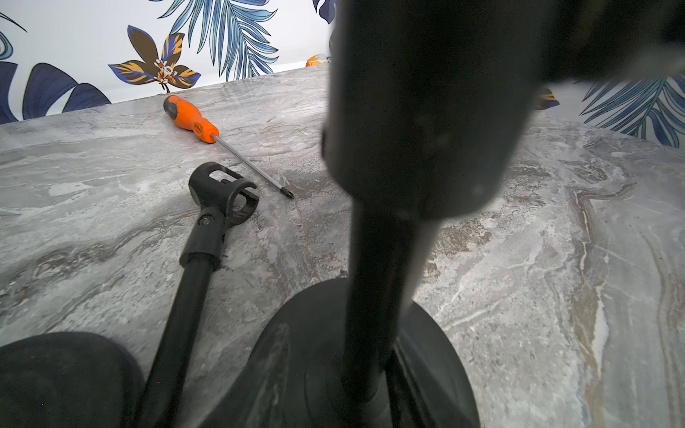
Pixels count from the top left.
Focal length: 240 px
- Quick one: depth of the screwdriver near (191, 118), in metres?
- around 0.300m
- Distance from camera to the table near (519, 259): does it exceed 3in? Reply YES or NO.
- YES
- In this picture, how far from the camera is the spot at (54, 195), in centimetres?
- around 21.8cm
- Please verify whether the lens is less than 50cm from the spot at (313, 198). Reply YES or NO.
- YES
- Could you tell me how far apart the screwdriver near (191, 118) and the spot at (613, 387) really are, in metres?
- around 0.422m
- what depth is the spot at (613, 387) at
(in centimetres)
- around 13.2cm
